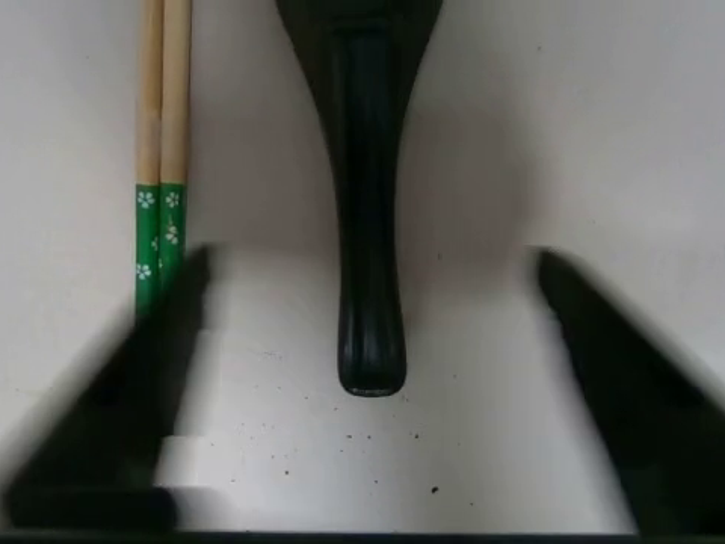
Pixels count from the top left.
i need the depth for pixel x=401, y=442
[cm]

16.6 cm

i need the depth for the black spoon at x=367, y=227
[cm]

13.0 cm

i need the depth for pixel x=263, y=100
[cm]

14.5 cm

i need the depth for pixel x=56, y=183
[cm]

14.8 cm

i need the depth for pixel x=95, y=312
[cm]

15.6 cm

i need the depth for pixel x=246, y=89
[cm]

14.4 cm

